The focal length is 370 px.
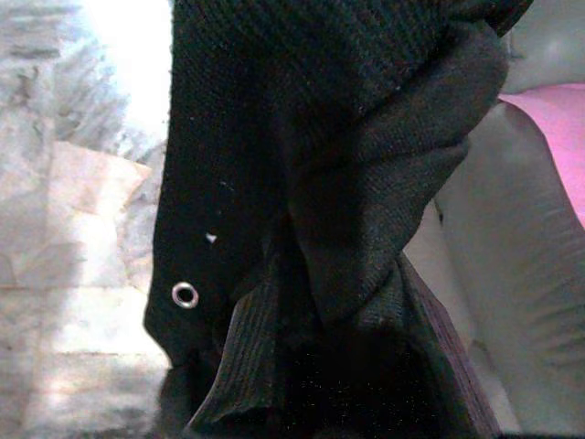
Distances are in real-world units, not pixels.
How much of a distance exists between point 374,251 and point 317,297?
0.044 ft

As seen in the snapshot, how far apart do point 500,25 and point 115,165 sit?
116.1 cm

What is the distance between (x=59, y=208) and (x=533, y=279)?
3.599ft

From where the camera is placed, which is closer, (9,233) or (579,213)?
(579,213)

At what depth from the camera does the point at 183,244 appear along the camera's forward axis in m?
0.098

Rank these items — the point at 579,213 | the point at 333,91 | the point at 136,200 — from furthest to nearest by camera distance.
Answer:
the point at 136,200 → the point at 579,213 → the point at 333,91

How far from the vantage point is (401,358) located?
0.060 m

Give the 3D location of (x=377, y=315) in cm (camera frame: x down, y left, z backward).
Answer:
(1.7, -1.4, -6.2)

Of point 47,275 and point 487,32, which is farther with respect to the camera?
point 47,275

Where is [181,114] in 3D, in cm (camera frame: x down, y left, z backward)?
(-2.0, 2.3, -7.3)

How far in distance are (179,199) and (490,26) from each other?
0.073 meters

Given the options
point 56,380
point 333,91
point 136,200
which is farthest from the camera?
point 136,200

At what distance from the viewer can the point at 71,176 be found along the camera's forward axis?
1.039 metres

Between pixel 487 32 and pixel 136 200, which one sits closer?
pixel 487 32

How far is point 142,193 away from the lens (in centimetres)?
101.9

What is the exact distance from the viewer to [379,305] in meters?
0.062

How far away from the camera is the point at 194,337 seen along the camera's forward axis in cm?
11.7

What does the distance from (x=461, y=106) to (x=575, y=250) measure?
1.984 feet

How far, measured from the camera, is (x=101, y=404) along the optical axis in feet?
2.385

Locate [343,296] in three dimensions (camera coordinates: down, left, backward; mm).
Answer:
(14, -8, -63)

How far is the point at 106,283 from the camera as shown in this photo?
0.861m

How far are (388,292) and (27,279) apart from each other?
1031mm

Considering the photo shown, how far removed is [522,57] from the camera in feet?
2.183
